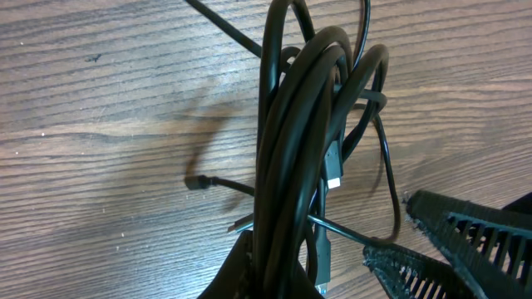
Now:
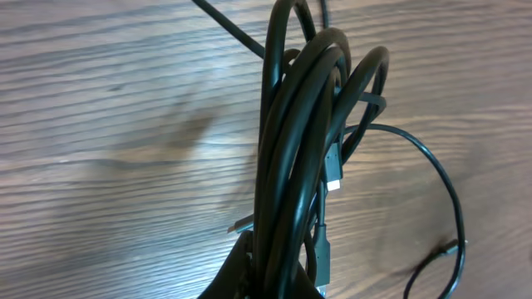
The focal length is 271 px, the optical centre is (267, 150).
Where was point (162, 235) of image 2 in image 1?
[148, 211]
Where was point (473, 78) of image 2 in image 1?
[490, 44]
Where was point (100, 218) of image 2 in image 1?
[84, 193]
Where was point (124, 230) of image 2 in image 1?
[108, 206]
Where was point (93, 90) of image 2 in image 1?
[70, 61]
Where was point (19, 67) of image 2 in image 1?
out of view
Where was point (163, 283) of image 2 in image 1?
[151, 261]
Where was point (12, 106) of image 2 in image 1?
out of view
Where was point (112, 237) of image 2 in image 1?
[96, 212]
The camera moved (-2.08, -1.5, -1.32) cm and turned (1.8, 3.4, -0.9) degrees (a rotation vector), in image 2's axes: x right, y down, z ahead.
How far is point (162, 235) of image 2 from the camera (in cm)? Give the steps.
Match in image 1: (148, 211)
Lens distortion: small
Without the rotation = (148, 211) rotated by (-1.8, -3.4, 0.9) degrees = (126, 220)
Parallax in x = 126 - 162 = -36 px
Pixels from centre = 126 - 267 = -141 px
Depth = (focal length × move right - pixels from centre × move ahead) / parallax = (271 × (-2.08) - (-141) × (-1.32)) / (-36) = (-563.68 - 186.12) / (-36) = -749.8 / (-36) = 20.8 cm
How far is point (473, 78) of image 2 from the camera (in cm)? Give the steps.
Match in image 1: (490, 44)
Lens distortion: small
Without the rotation = (490, 44) rotated by (-1.8, -3.4, 0.9) degrees = (463, 61)
Parallax in y = 61 - 78 = -17 px
Pixels from centre = 61 - 150 = -89 px
Depth = (focal length × move down - pixels from centre × move ahead) / parallax = (271 × (-1.5) - (-89) × (-1.32)) / (-17) = (-406.5 - 117.48) / (-17) = -523.98 / (-17) = 30.8 cm
